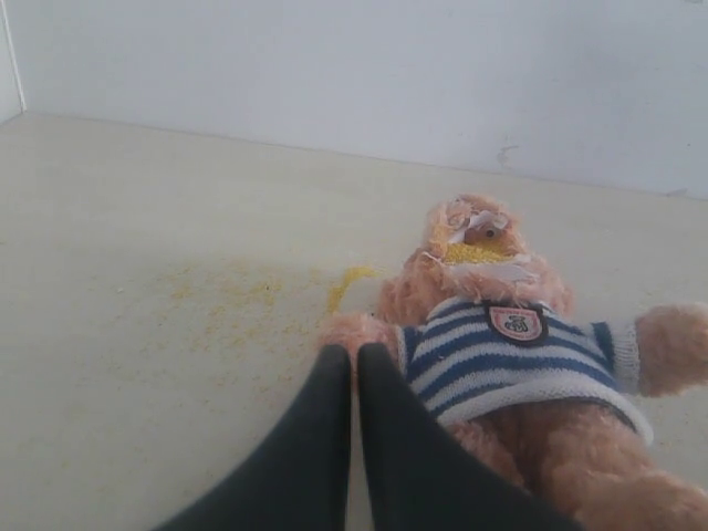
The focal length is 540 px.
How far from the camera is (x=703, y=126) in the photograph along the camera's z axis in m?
0.616

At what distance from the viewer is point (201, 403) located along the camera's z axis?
1.095ft

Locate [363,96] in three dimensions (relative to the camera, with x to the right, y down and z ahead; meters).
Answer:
(0.013, -0.168, 0.634)

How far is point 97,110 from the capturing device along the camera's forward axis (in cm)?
67.8

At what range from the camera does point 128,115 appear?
0.678 m

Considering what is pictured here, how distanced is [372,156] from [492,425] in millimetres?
467

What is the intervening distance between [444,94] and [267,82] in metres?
0.205

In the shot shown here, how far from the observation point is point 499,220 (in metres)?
0.395

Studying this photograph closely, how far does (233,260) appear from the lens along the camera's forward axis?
46.3 cm

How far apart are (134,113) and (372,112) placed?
294mm

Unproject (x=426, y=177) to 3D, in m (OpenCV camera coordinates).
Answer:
(0.089, -0.076, 0.649)

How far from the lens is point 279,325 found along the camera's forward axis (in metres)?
0.400

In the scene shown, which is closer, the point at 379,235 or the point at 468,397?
the point at 468,397

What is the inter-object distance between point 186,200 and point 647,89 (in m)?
0.505

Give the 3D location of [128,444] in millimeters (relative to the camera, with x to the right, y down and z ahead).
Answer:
(-124, 113, 305)

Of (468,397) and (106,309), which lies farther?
(106,309)

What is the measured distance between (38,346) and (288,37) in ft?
1.328

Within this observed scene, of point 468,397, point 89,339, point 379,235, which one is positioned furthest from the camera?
point 379,235

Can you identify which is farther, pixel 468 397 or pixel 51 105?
pixel 51 105

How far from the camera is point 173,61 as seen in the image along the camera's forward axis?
24.88 inches

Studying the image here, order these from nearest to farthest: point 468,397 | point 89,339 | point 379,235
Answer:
point 468,397
point 89,339
point 379,235

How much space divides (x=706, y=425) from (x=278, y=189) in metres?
0.420

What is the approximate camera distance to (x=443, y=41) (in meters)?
0.590
